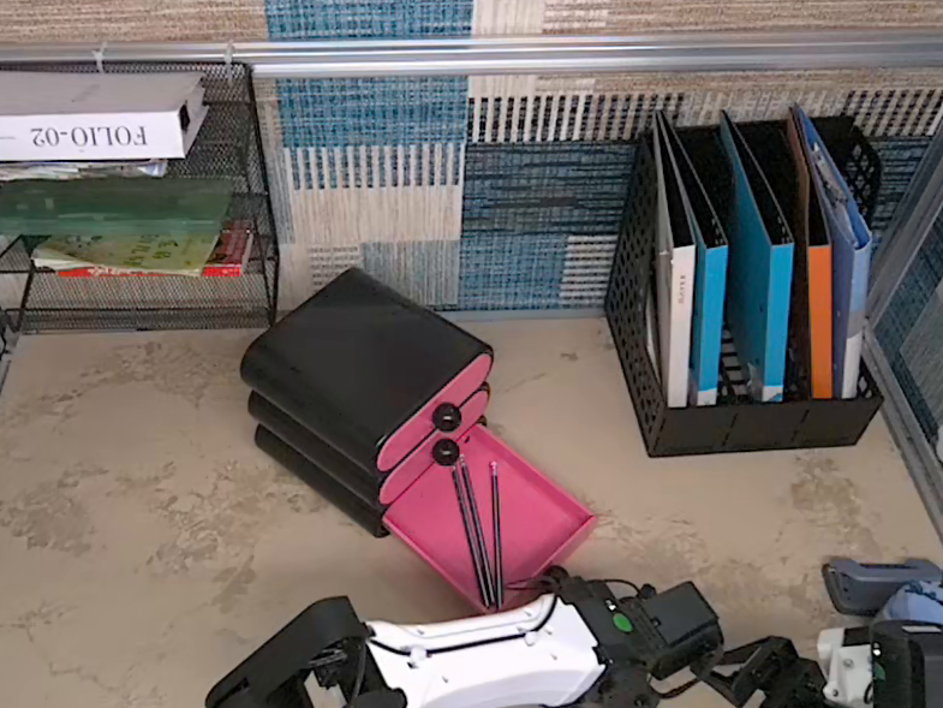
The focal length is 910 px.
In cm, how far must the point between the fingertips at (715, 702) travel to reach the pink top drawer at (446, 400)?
37.3
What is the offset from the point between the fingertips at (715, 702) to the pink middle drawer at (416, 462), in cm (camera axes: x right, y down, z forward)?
-25.8, -20.0, 15.3
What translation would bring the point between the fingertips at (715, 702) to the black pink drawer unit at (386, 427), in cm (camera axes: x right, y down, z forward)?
-28.9, -23.8, 9.0
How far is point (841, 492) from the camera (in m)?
1.05
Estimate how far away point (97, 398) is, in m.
1.16
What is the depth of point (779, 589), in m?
0.98
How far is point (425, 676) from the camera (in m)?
0.54
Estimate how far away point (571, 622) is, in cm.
63.4
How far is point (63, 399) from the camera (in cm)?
115.7
